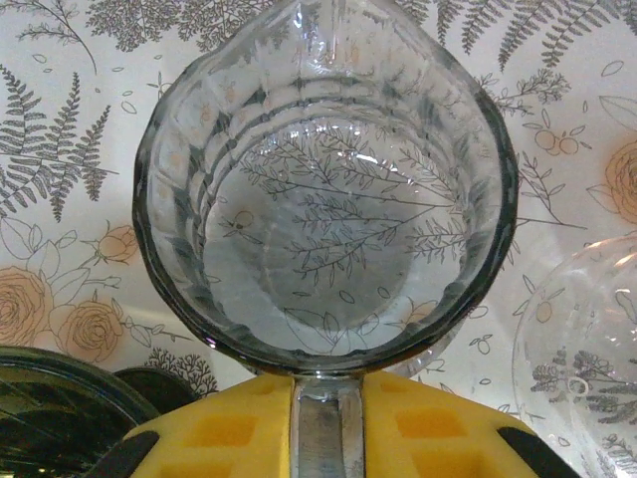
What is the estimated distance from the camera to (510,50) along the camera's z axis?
18.6cm

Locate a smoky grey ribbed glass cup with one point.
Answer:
(318,190)

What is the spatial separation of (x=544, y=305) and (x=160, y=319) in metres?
0.162

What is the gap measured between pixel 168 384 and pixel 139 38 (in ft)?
0.564

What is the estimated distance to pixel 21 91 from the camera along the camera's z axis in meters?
0.197

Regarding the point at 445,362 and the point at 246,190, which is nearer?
the point at 445,362

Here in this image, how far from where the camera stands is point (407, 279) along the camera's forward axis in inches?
6.51

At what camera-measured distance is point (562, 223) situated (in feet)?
0.547

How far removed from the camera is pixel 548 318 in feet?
0.519

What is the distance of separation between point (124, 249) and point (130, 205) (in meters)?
0.021

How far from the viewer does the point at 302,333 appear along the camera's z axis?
6.41 inches

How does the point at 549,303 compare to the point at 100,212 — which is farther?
the point at 100,212

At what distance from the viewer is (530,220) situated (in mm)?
168

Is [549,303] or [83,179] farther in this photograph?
[83,179]

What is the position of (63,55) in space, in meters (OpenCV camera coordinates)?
(-0.135, -0.096, 0.200)

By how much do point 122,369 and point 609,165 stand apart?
230mm

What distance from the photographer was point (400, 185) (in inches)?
6.87

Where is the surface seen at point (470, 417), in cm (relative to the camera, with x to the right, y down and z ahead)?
(2.6, 3.1, 6.6)
